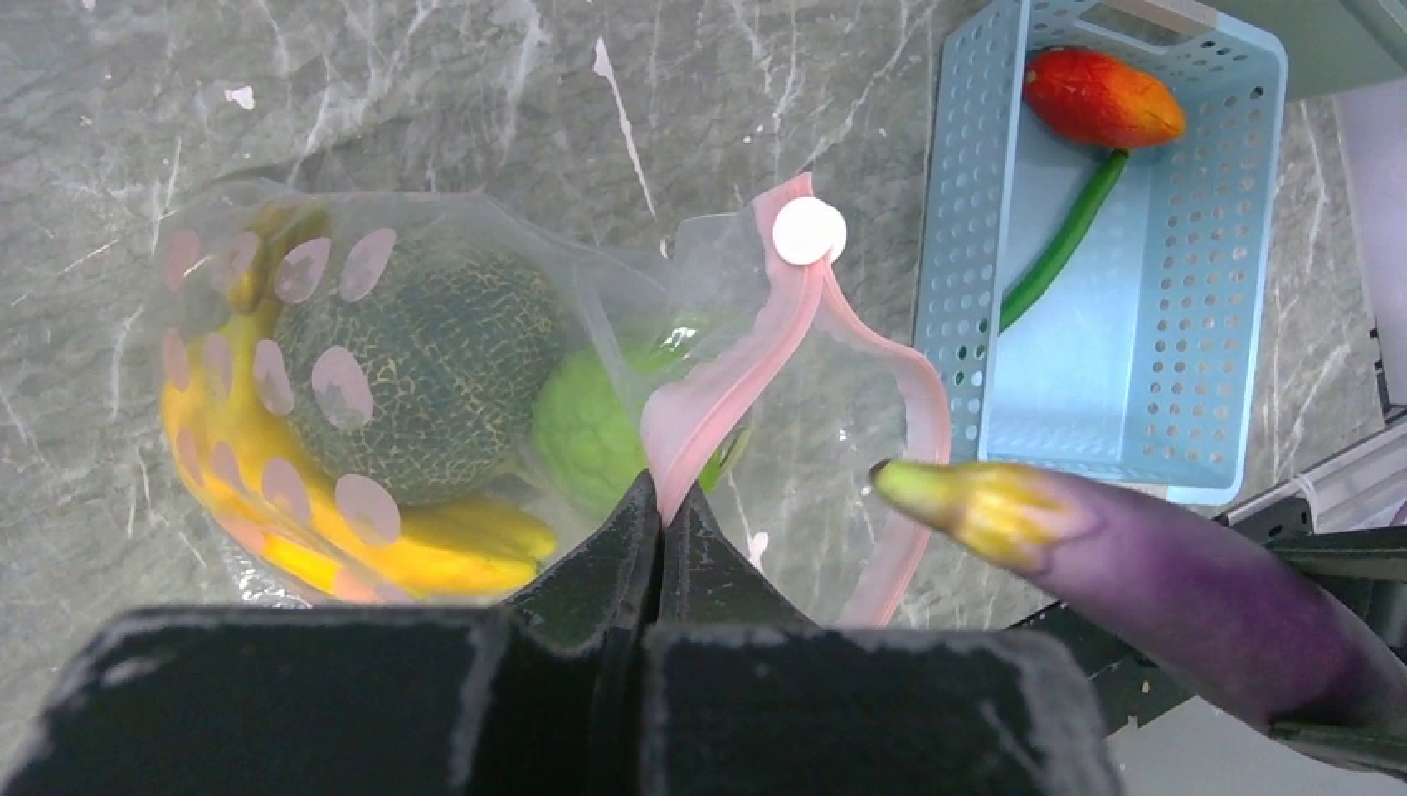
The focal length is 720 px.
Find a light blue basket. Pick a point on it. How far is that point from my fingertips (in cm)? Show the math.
Where the fingertips would meet: pixel (672, 486), depth ≈ 14.9 cm
Light blue basket: pixel (1100, 397), depth ≈ 51.4 cm
Ahead = object depth - fingertip depth = 51.4 - 14.9 = 36.5 cm
Right of the fingertips ≈ 29.5 cm
Down from the fingertips ≈ -2.1 cm
Straight-line distance = √(ahead² + right² + down²) = √(36.5² + 29.5² + (-2.1)²) = 47.0 cm
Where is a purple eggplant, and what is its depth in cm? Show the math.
Location: (1155, 571)
Opposite edges: (1114, 633), (1190, 511)
Size in the image = √((1190 - 1114)² + (633 - 511)²) = 144 px
Real size ≈ 3.7 cm
Depth = focal length × real size / size in the image = 720 × 3.7 / 144 = 18.5 cm
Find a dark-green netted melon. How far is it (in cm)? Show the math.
Location: (452, 335)
Opposite edges: (290, 303), (532, 413)
Size in the image = √((532 - 290)² + (413 - 303)²) = 266 px
Real size ≈ 10.2 cm
Depth = focal length × real size / size in the image = 720 × 10.2 / 266 = 27.6 cm
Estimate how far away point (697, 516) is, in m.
0.114
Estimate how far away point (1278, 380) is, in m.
0.583
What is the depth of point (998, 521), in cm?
16.4
